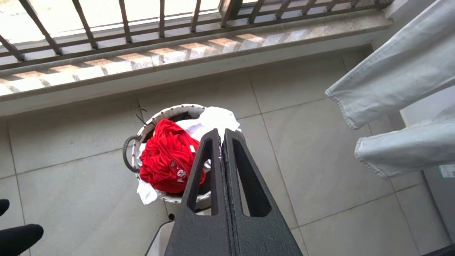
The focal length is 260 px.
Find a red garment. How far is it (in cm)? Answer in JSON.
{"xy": [167, 156], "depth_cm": 86.6}
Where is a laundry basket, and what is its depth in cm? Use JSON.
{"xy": [194, 109], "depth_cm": 101.2}
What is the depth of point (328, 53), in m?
1.568
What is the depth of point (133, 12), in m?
0.896
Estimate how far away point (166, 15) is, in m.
0.959
